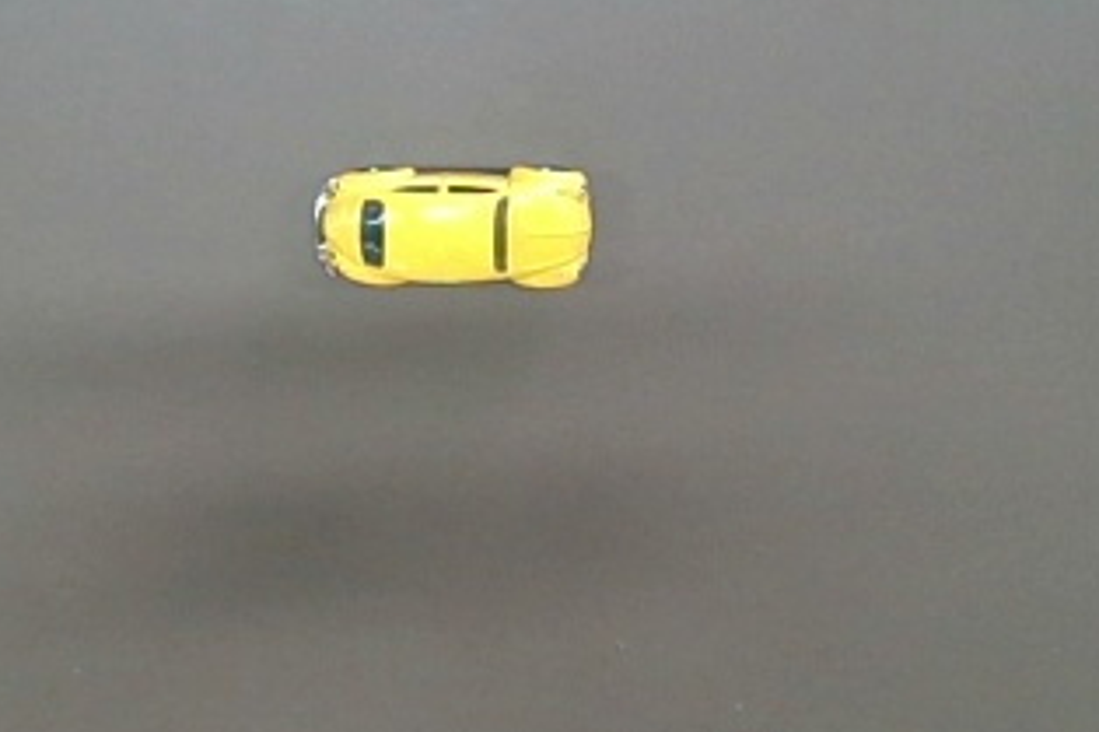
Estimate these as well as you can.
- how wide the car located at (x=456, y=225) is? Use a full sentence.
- The car located at (x=456, y=225) measures 1.8 inches across.
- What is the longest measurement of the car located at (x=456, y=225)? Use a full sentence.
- The length of the car located at (x=456, y=225) is about 4.3 inches.
